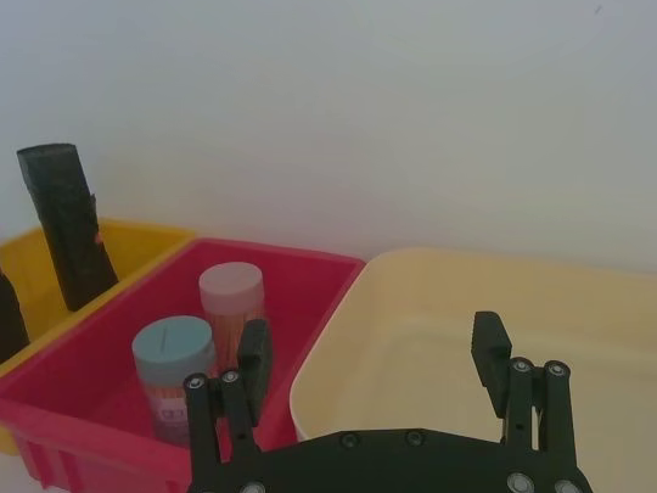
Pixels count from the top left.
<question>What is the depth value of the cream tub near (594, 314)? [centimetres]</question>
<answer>Around 40.3 cm</answer>
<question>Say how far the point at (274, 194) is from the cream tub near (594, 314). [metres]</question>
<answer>Around 0.323 m</answer>
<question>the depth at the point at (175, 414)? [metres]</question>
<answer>Around 0.311 m</answer>
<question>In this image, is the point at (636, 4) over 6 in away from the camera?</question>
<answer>Yes</answer>
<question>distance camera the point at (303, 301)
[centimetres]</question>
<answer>Around 45.9 cm</answer>
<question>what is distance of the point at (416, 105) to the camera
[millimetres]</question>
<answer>Around 406 mm</answer>
